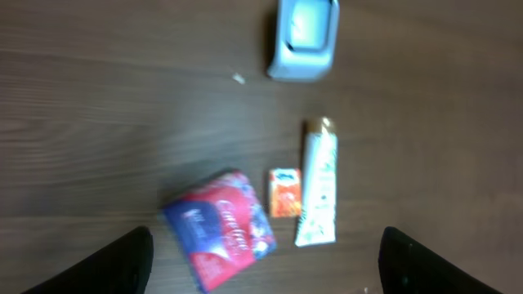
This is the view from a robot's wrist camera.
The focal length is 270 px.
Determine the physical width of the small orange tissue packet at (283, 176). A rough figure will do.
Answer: 5 cm
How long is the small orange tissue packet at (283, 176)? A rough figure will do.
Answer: 8 cm
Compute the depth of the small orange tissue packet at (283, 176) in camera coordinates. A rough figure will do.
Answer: 42 cm
